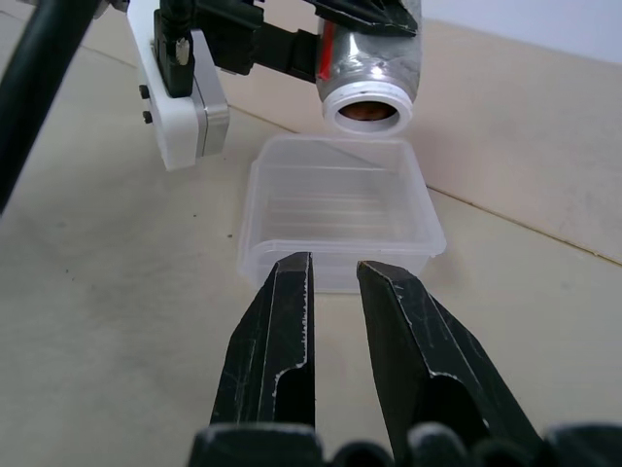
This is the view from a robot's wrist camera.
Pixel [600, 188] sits 29.9 cm from the camera.
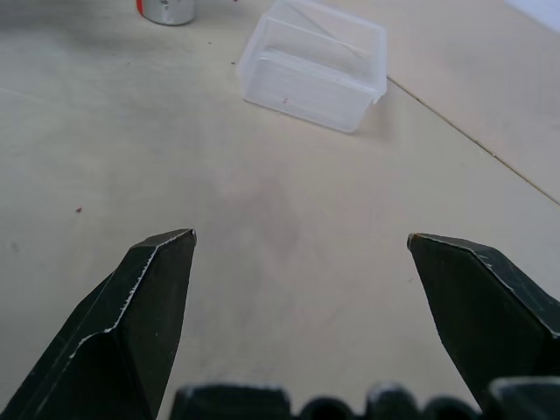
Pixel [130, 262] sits 7.0 cm from the camera.
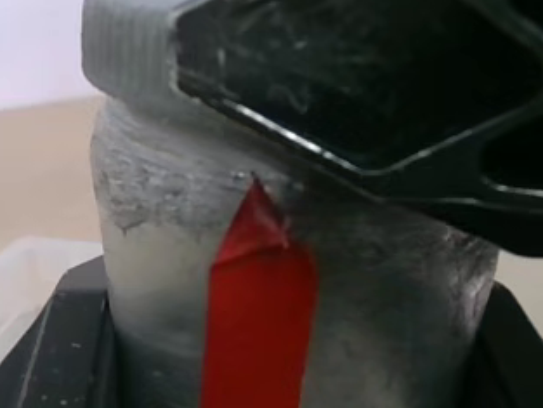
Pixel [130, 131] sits 6.3 cm from the camera.
